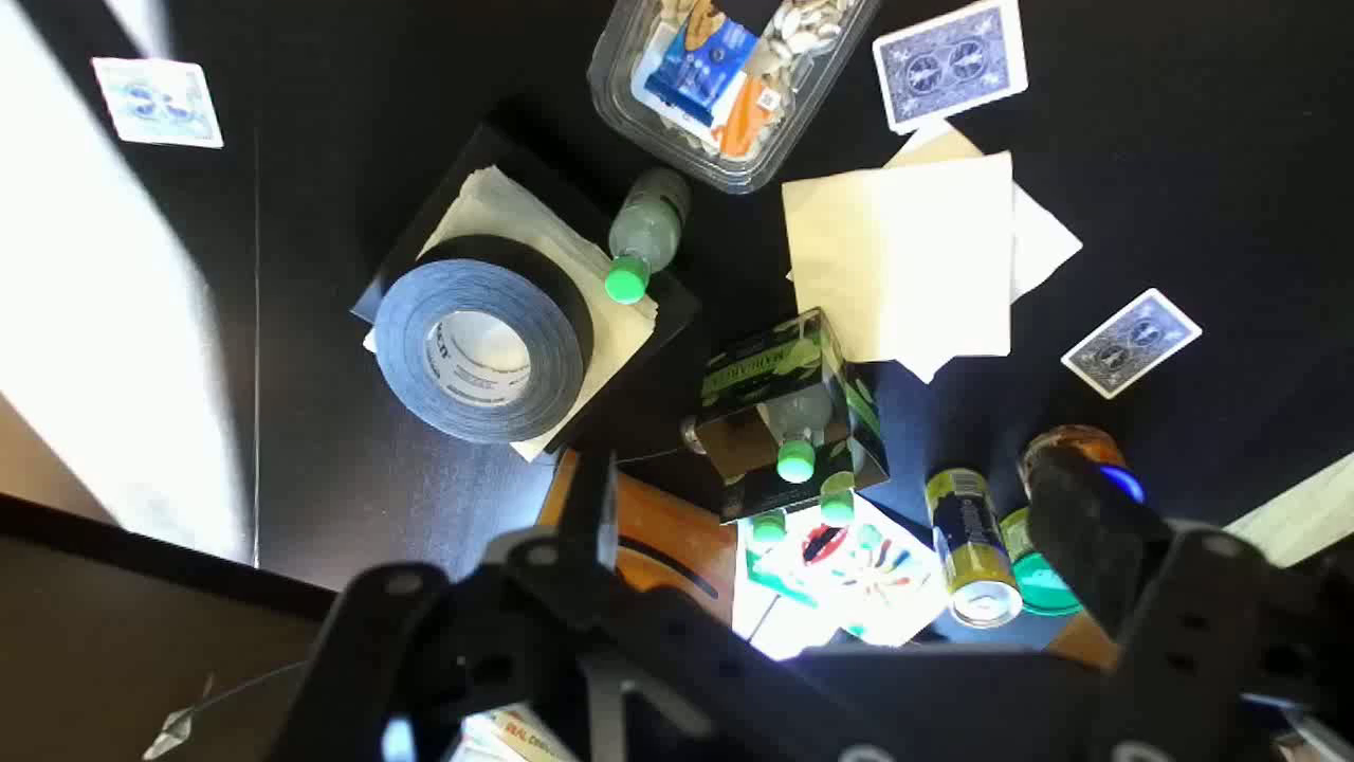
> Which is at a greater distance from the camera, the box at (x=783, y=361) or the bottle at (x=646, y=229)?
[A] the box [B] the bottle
[A] the box
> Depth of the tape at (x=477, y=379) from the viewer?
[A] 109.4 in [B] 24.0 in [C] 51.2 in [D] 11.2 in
[B] 24.0 in
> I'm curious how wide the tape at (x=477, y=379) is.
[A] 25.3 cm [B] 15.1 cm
[B] 15.1 cm
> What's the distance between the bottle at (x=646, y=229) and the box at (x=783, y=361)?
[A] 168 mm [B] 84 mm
[A] 168 mm
